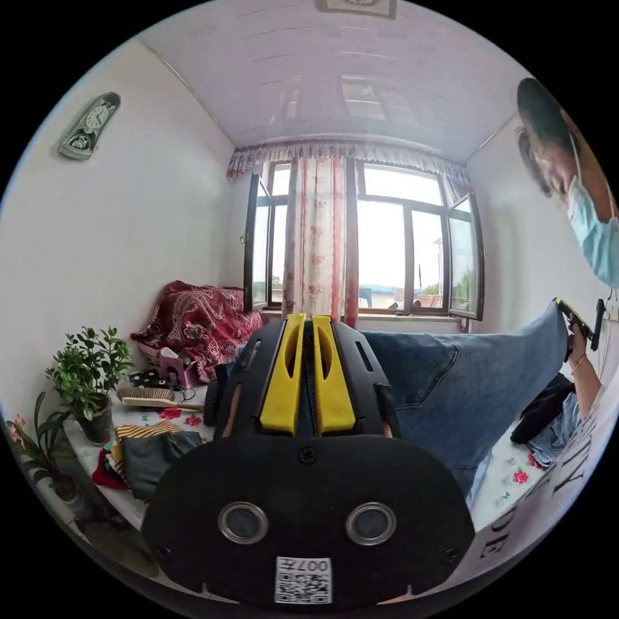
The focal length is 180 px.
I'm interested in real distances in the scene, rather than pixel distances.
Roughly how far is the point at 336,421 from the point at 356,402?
0.039 ft

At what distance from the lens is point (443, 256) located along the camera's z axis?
1952 mm

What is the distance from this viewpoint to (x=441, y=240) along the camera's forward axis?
76.21 inches

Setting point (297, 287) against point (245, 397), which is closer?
point (245, 397)

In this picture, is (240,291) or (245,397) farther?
(240,291)

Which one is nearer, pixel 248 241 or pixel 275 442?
pixel 275 442

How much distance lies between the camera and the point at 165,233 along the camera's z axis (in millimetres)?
1183

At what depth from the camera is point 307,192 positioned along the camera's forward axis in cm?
177.7

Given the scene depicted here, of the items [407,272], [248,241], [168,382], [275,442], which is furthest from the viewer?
[407,272]

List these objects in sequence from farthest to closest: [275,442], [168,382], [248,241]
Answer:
[248,241], [168,382], [275,442]

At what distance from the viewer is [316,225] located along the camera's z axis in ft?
6.009

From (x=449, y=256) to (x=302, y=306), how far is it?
6.694 ft

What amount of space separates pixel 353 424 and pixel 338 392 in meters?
0.015

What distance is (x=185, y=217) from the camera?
1356 mm

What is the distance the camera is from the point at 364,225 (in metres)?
2.011

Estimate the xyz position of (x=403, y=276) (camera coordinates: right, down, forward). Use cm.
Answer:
(114.9, -48.1, 208.0)

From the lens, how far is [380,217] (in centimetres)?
197.8

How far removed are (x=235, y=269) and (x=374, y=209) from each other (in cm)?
189.8

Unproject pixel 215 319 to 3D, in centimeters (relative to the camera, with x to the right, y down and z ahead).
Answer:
(-75.8, 3.3, 130.9)

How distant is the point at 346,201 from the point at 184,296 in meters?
1.912

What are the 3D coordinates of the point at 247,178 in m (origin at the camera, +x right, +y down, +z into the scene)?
(-0.840, -1.768, 1.873)

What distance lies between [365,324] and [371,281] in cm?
56.9

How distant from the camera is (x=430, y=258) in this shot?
200.8cm
